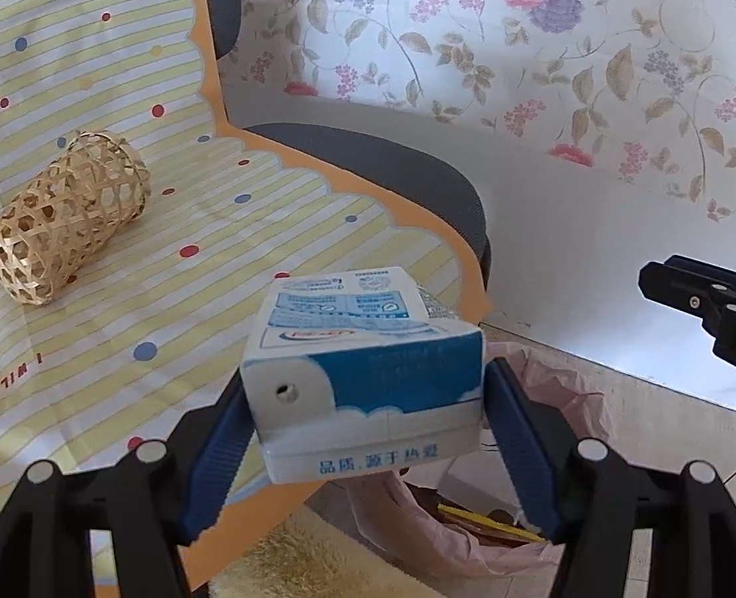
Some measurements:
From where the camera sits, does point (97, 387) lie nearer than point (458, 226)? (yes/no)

yes

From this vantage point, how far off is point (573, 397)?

436 millimetres

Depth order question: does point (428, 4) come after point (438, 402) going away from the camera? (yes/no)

yes

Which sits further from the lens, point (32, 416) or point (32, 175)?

point (32, 175)

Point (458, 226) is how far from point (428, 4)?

425 millimetres

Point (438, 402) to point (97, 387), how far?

185 millimetres

